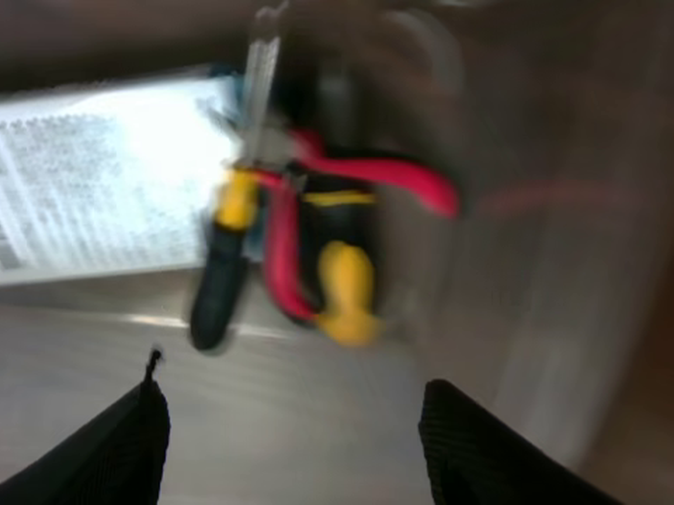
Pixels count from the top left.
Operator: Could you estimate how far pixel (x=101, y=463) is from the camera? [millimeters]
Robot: 61 mm.
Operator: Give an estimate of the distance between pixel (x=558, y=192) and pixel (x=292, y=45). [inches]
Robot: Straight line: 5 in.
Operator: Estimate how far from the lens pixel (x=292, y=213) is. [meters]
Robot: About 0.18 m.
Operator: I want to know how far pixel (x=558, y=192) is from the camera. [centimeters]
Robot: It's about 22 cm away.
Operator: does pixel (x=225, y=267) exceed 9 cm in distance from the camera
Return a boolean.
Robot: true
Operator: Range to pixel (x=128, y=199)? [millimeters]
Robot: It's about 171 mm away.
